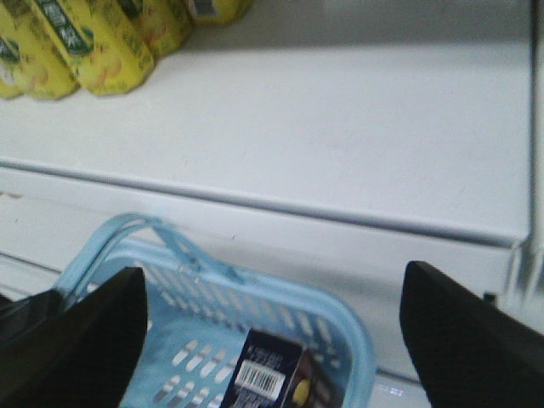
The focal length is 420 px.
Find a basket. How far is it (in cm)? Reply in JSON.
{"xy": [206, 301], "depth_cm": 41.3}
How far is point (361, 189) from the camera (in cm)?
24.0
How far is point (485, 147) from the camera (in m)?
0.239
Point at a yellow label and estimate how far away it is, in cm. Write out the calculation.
Position in the image: (108, 59)
Endpoints: (63, 55), (125, 16)
Span in pixels = √((125 - 63)² + (55 - 16)²) = 73 px
Real span ≈ 6.3 cm
Depth = focal length × real span / span in pixels = 420 × 6.3 / 73 = 36.2 cm
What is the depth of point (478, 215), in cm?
21.0
